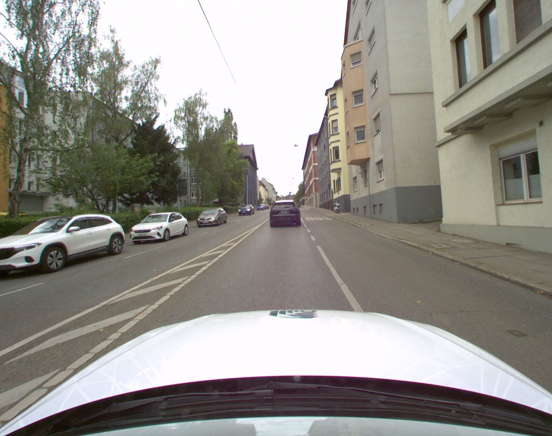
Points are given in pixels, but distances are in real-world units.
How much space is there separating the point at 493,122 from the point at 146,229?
14133 millimetres

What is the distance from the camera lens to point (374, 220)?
1940 centimetres

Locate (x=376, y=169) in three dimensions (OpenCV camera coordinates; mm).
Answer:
(7167, -3441, 20092)

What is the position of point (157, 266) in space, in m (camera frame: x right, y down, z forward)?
(-3.26, 1.31, 8.22)

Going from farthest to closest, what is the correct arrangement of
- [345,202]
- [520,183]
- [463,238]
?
[345,202] > [463,238] > [520,183]

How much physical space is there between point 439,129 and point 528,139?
4.27 m

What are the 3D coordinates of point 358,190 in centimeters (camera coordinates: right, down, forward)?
(744, -250, 2546)

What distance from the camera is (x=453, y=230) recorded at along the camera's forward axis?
10.7m

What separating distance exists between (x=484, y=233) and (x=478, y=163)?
7.44ft

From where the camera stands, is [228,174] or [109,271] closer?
[109,271]

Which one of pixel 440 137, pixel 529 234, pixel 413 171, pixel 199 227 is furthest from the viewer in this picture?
pixel 199 227

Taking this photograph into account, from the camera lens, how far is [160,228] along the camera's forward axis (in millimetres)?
14638

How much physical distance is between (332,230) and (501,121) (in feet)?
29.0

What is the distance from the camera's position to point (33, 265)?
8.07 metres

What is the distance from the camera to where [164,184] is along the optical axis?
83.8ft

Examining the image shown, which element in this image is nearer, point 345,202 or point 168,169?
point 168,169

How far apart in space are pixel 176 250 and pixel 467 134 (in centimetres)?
1117

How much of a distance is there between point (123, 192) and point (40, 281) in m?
15.4

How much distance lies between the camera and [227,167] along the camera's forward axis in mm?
45482

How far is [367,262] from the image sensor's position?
7.35m

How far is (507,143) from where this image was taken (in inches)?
320

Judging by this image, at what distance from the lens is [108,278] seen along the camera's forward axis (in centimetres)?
723

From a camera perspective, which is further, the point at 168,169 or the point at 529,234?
the point at 168,169
